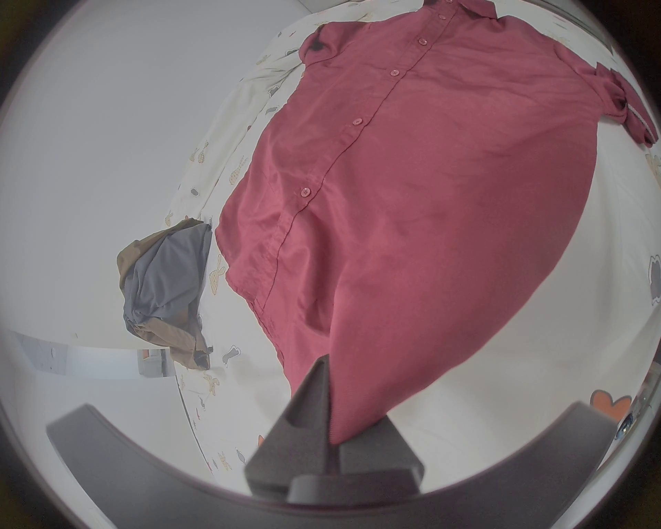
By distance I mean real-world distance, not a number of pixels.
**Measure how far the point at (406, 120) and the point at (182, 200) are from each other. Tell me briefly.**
Best guess: 33.7 inches.

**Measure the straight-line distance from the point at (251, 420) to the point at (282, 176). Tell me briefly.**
Close to 14.9 inches.

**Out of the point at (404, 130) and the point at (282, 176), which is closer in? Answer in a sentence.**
That's the point at (404, 130).

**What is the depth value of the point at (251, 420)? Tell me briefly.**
Maybe 8.6 inches.

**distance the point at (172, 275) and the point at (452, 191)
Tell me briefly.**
Looks like 20.7 inches.

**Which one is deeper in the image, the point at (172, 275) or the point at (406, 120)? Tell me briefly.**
the point at (172, 275)

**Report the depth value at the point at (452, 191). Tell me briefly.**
Somewhere near 4.2 inches.

